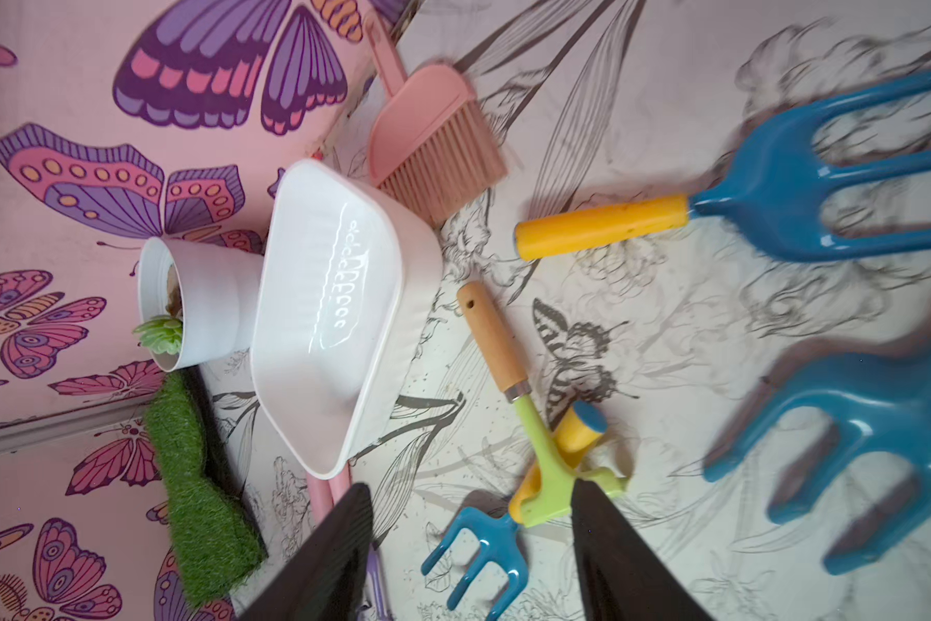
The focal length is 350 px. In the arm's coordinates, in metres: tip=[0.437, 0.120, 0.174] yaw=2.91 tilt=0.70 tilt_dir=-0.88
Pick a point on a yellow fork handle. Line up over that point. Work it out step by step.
Yellow fork handle: pixel (578, 430)
Where the gripper would land: (613, 372)
Error right in the picture ≈ -0.015 m
Error up in the picture ≈ -0.032 m
Picture right, in the arm's axes = (cos(yaw), sin(yaw)) = (cos(2.91), sin(2.91)) = (-0.973, 0.230)
Picture up, in the arm's axes = (-sin(yaw), cos(yaw)) = (-0.230, -0.973)
Move = error right · picture right + error up · picture up = -0.015 · (-0.973, 0.230) + (-0.032) · (-0.230, -0.973) = (0.022, 0.028) m
New position = tip + move = (0.437, 0.120) + (0.022, 0.028) = (0.459, 0.148) m
Distance to move = √(0.022² + 0.028²) = 0.036 m
Lined up to begin with (within 0.02 m)? 0.036 ≥ 0.02, so no
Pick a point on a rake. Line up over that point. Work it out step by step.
Rake: pixel (526, 414)
Where the gripper would land: (613, 372)
Error right in the picture ≈ -0.049 m
Error up in the picture ≈ -0.028 m
Picture right, in the arm's axes = (cos(yaw), sin(yaw)) = (cos(2.91), sin(2.91)) = (-0.973, 0.230)
Picture up, in the arm's axes = (-sin(yaw), cos(yaw)) = (-0.230, -0.973)
Move = error right · picture right + error up · picture up = -0.049 · (-0.973, 0.230) + (-0.028) · (-0.230, -0.973) = (0.054, 0.016) m
New position = tip + move = (0.437, 0.120) + (0.054, 0.016) = (0.491, 0.136) m
Distance to move = √(0.054² + 0.016²) = 0.056 m
Lined up to begin with (within 0.02 m)? 0.056 ≥ 0.02, so no
